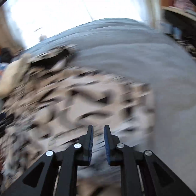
Prompt: From the grey bed located at (158, 72), how far is pixel (73, 120)? No need to be exact.
Response: It's about 27 cm.

Prompt: From pixel (28, 75), how far is pixel (149, 89)? No need to be exact.
Response: It's about 49 cm.

Prompt: From pixel (138, 148), how far is pixel (73, 158)? No need to be exact.
Response: It's about 12 cm.

Prompt: From pixel (150, 130), how far is pixel (95, 111)? No need to be exact.
Response: It's about 12 cm.

